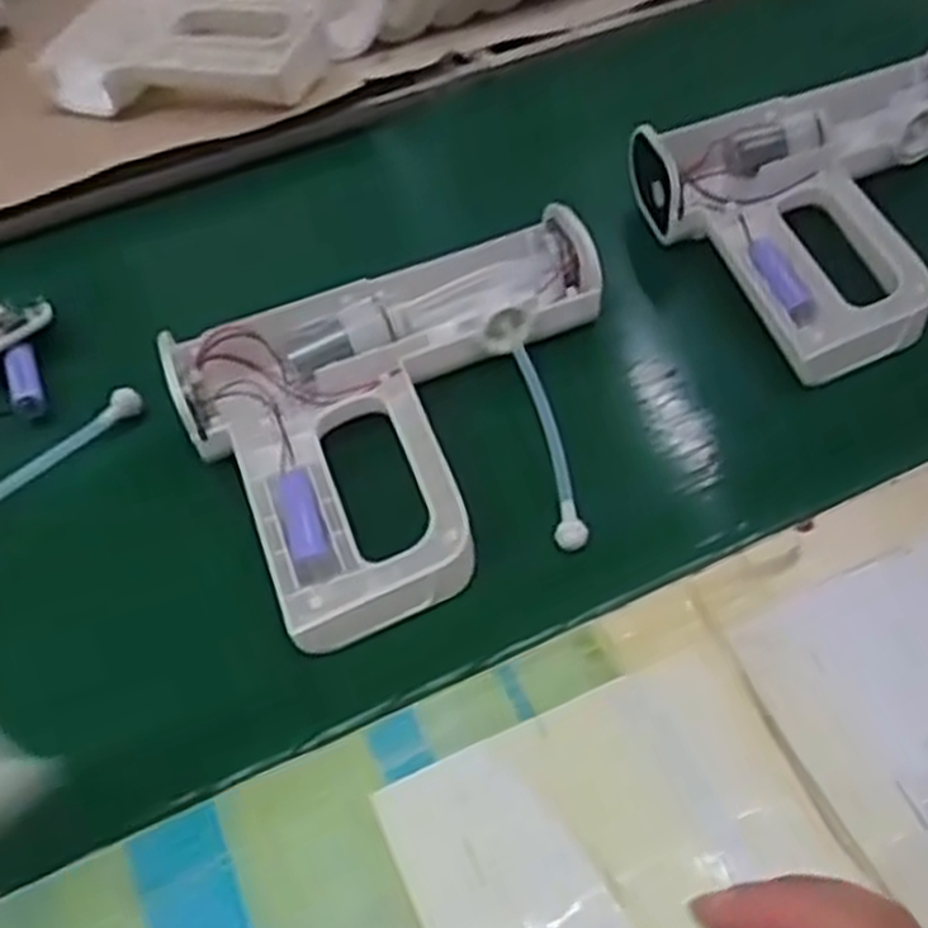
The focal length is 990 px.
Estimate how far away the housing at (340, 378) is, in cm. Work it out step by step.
Opposite edges: (175, 407), (602, 265)
Actual size ≈ 20.7 cm
Apparent size = sqrt((602 - 175)^2 + (407 - 265)^2) = 450 px
Depth = focal length * actual size / apparent size = 990 * 20.7 / 450 = 45.5 cm
